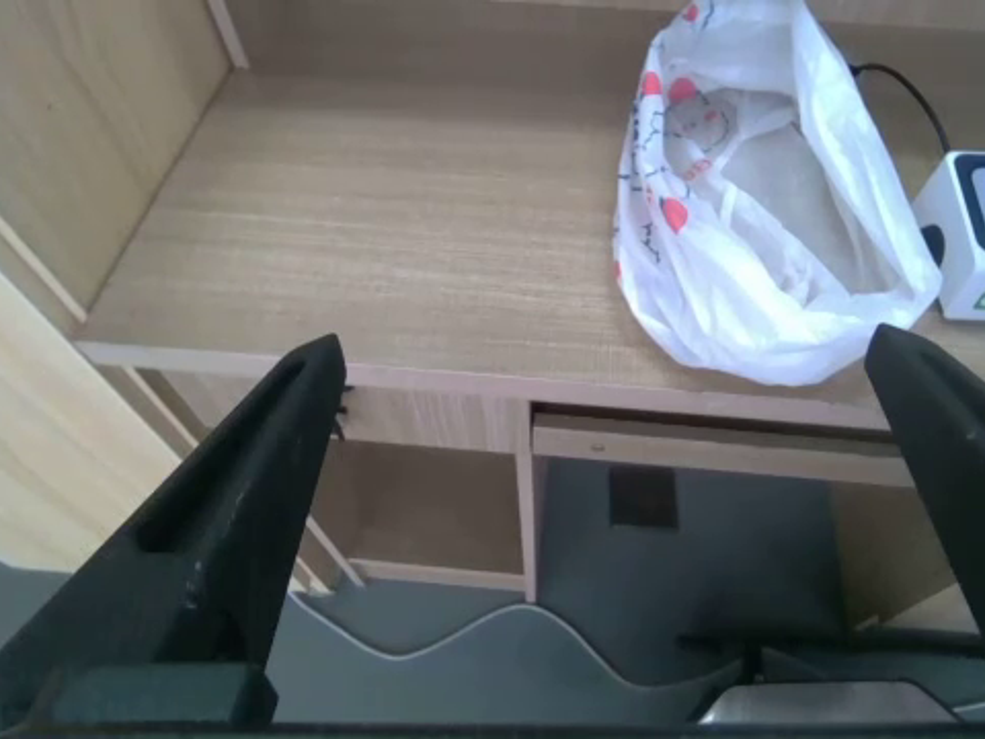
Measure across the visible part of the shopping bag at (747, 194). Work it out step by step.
True size ≈ 20.2 cm
Endpoints: (614, 254), (878, 137)
Apparent size = √((878 − 614)² + (254 − 137)²) = 289 px
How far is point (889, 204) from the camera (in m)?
0.452
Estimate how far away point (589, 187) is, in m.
0.553
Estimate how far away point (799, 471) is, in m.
0.571
